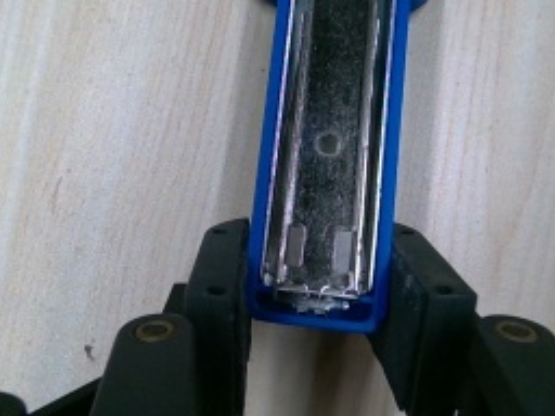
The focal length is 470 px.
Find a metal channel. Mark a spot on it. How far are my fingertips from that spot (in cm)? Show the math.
Where the fingertips would meet: pixel (319, 268), depth ≈ 11.2 cm
Metal channel: pixel (326, 157), depth ≈ 9.2 cm
Forward = object depth - fingertip depth = 9.2 - 11.2 = -2.0 cm
Right of the fingertips ≈ 0.0 cm
Down from the fingertips ≈ -2.2 cm
Total distance = √(forward² + right² + down²) = √((-2.0)² + 0.0² + (-2.2)²) = 3.0 cm
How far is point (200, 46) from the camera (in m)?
0.124
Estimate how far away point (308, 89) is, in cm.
9.4
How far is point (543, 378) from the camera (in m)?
0.062
